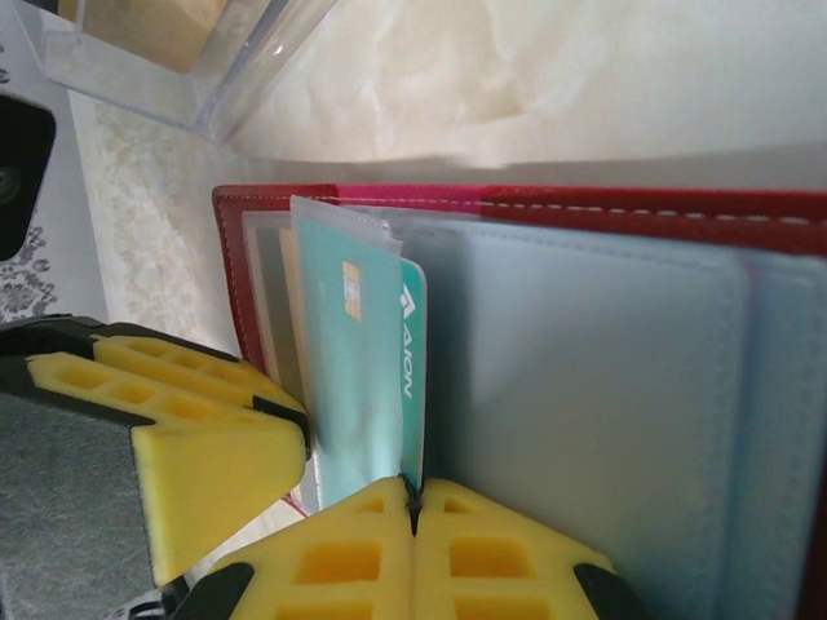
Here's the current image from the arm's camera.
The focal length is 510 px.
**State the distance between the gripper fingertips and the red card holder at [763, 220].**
Approx. 2.8 inches.

